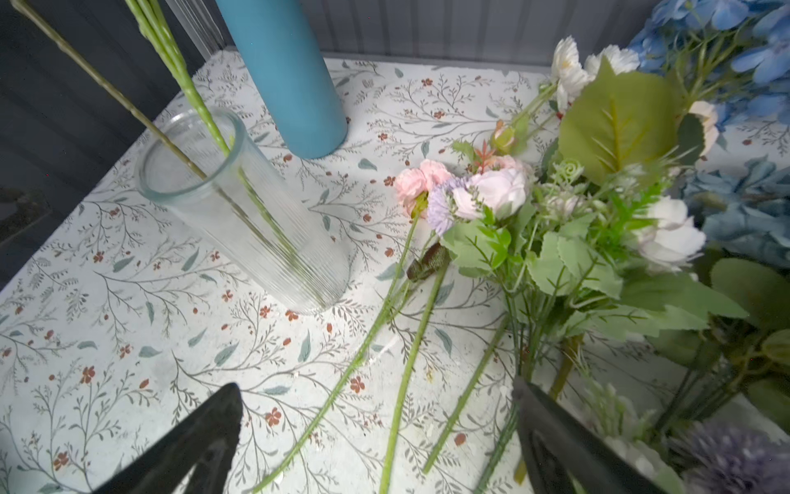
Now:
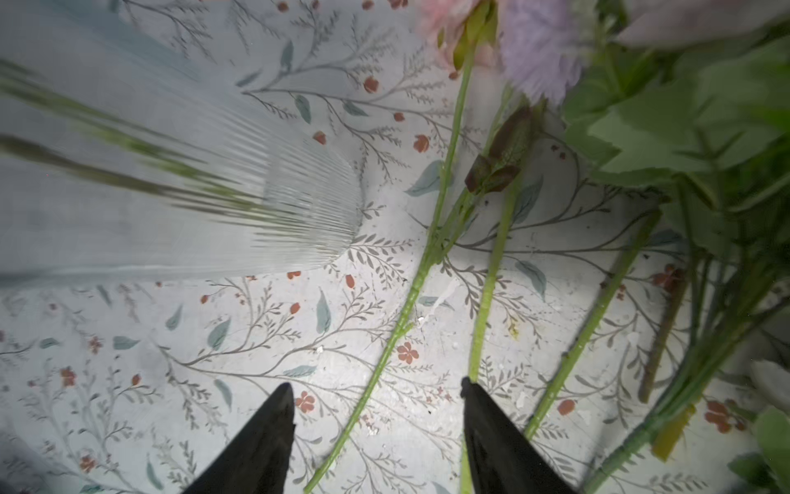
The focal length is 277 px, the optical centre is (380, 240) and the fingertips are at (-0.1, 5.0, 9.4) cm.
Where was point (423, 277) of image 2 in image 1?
[376, 331]
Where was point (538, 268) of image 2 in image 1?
[448, 335]
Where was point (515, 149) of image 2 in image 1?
[436, 261]
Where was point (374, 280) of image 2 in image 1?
[345, 329]
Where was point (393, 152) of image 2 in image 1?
[372, 254]
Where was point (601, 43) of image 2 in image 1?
[453, 214]
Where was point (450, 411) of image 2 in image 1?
[380, 434]
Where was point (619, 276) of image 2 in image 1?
[493, 346]
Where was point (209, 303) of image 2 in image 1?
[226, 330]
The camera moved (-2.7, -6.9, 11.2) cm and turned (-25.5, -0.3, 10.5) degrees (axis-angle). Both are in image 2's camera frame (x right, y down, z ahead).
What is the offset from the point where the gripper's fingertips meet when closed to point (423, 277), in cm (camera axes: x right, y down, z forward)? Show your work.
Match in image 1: (376, 331)
Lens distortion: small, but non-square pixels can throw off triangulation
Estimated depth ~ 18.7 cm
Right of the camera = (x - centre x) * depth / focal length = (423 - 380) * 18.7 / 277 = 2.9 cm
Down from the camera = (y - centre y) * depth / focal length = (277 - 240) * 18.7 / 277 = 2.5 cm
From the fingertips = (right, down, depth) - fingertips = (2.9, 2.5, 18.7) - (-0.1, 5.0, 9.4) = (3.0, -2.5, 9.3) cm
Between the fingers? no
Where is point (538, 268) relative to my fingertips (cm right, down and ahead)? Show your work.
Match in image 1: (448, 335)
Lens distortion: small
Without the rotation = (448, 335) rotated by (25.5, 0.3, -10.5) degrees = (451, 195)
Parallax in x = 451 - 538 = -87 px
Pixels from centre = 451 - 380 = 71 px
Depth = (focal length * move right - pixels from centre * move ahead) / parallax = (277 * (-2.7) - 71 * 11.2) / (-87) = (-747.9 - 795.2) / (-87) = -1543.1 / (-87) = 17.7 cm
Right of the camera = (x - centre x) * depth / focal length = (538 - 380) * 17.7 / 277 = 10.1 cm
Down from the camera = (y - centre y) * depth / focal length = (268 - 240) * 17.7 / 277 = 1.8 cm
From the fingertips = (right, down, depth) - fingertips = (10.1, 1.8, 17.7) - (-0.1, 5.0, 9.4) = (10.2, -3.2, 8.3) cm
Between the fingers? no
